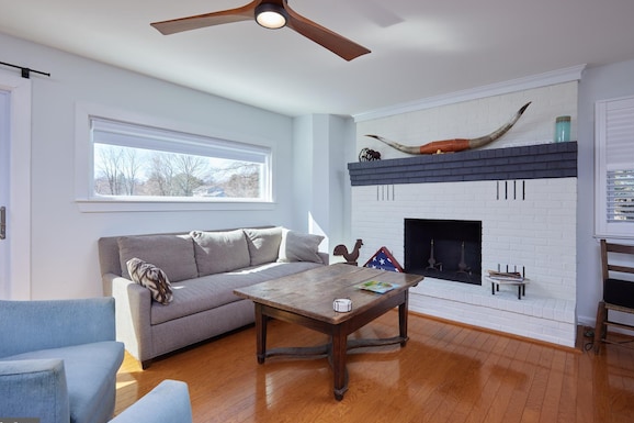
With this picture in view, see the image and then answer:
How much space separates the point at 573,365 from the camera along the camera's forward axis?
2.44 m

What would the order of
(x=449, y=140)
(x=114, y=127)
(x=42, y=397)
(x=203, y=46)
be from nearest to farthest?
1. (x=42, y=397)
2. (x=203, y=46)
3. (x=114, y=127)
4. (x=449, y=140)

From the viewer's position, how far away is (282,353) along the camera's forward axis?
8.13ft

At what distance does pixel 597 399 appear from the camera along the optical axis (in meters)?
2.01

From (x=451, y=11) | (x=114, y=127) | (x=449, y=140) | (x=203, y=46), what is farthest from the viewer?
(x=449, y=140)

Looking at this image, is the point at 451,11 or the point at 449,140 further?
the point at 449,140

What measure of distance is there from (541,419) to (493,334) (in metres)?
1.25

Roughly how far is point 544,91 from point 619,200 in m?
1.22

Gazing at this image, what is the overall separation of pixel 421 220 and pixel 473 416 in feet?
8.20

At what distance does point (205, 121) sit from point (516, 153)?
11.0ft

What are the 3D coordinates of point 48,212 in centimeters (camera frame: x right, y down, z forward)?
(-222, 1, 267)

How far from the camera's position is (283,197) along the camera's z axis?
473 centimetres

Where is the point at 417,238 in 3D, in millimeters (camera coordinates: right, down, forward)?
(1291, 351, 4184)

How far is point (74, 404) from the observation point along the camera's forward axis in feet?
3.86

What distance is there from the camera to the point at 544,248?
3.15 meters

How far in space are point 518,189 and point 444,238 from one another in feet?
3.57

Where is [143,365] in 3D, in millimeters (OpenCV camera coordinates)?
(-1247, 1102, 2334)

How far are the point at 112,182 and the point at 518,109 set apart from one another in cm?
416

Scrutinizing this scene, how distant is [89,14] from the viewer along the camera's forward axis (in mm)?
2147

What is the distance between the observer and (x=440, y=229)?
4.13m

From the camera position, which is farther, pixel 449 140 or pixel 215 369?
pixel 449 140

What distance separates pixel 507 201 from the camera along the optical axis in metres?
3.35
